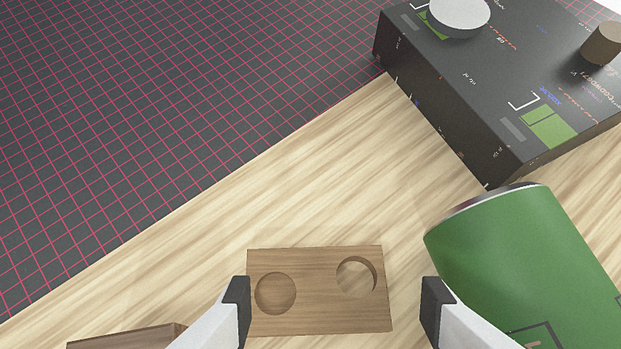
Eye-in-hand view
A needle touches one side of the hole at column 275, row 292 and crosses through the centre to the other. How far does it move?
2.5 cm.
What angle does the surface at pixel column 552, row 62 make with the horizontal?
0 degrees.
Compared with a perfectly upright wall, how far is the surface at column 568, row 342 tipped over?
69 degrees.
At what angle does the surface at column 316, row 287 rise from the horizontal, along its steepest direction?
0 degrees.
